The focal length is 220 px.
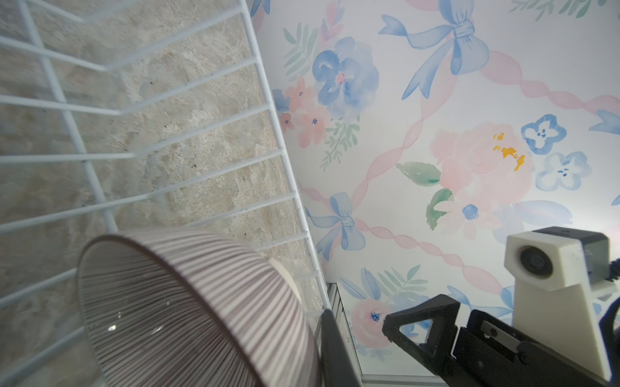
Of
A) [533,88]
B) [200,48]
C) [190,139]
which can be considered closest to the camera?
[190,139]

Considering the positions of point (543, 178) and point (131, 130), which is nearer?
point (131, 130)

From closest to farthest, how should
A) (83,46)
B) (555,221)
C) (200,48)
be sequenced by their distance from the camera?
(83,46) → (200,48) → (555,221)

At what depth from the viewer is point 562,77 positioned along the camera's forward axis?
36.9cm

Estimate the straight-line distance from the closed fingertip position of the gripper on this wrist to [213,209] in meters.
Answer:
0.167

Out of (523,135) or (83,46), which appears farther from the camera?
(523,135)

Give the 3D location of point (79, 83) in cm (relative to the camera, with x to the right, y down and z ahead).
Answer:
(-14.6, -7.0, 14.0)

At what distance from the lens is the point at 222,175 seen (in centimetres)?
25.0

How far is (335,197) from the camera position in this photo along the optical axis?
1.743 ft

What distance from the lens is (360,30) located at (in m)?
0.446

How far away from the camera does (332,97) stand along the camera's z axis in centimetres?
48.8

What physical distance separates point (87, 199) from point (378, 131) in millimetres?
471

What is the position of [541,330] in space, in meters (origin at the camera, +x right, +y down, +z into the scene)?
(0.175, 0.090, 0.159)

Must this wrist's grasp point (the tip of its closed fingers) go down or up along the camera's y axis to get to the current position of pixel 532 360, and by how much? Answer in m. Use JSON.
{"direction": "down", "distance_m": 0.054}

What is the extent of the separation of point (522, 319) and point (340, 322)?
1.420ft

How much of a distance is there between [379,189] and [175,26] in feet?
1.429

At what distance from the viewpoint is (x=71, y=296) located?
11.5 cm

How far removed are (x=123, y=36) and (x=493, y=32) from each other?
21.60 inches

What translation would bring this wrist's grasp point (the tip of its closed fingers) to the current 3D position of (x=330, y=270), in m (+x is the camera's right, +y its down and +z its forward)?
(0.070, 0.130, 0.485)

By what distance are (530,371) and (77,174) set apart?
31.8 cm

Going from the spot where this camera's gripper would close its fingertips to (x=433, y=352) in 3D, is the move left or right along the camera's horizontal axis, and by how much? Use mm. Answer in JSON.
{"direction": "right", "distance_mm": 120}

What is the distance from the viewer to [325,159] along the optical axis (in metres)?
0.521

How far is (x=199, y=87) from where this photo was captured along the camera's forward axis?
24.5 cm

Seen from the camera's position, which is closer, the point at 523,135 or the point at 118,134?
the point at 118,134

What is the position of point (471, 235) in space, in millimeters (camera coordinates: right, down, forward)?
(353, 74, 458)

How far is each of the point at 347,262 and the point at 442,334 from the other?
362 millimetres

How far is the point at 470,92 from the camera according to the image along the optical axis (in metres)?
0.411
